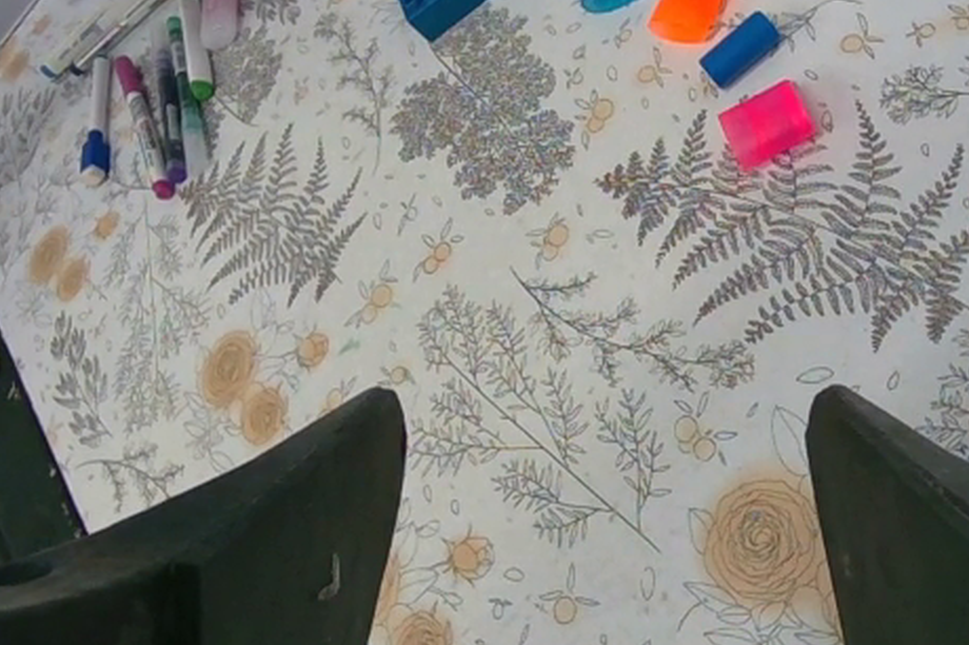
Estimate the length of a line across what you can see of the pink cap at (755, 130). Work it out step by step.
True size ~ 3.0 cm
Endpoints: (730, 144), (803, 107)
Size in pixels = sqrt((803 - 730)**2 + (144 - 107)**2) = 82 px
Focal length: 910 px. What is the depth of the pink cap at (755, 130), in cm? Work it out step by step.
Distance = focal length * true size / size in pixels = 910 * 3.0 / 82 = 33.3 cm
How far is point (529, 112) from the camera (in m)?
0.417
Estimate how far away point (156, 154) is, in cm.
54.2
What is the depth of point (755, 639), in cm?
28.8
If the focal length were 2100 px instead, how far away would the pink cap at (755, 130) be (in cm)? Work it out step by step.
Distance = focal length * true size / size in pixels = 2100 * 3.0 / 82 = 76.8 cm
